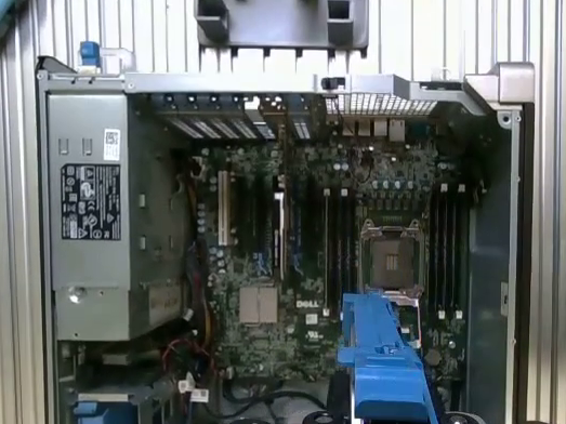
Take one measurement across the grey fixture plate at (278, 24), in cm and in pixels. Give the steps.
Actual size ≈ 19.9 cm
Edges: (198, 25), (368, 25)
Apparent size = 368 - 198 = 170 px
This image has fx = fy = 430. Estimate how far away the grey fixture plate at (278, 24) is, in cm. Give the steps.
Depth = focal length · actual size / apparent size = 430 · 19.9 / 170 = 50.3 cm
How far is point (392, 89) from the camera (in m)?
0.355
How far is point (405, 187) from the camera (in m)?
0.512
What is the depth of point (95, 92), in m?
0.354
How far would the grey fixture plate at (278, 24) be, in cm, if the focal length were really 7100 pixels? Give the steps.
Depth = focal length · actual size / apparent size = 7100 · 19.9 / 170 = 831.1 cm
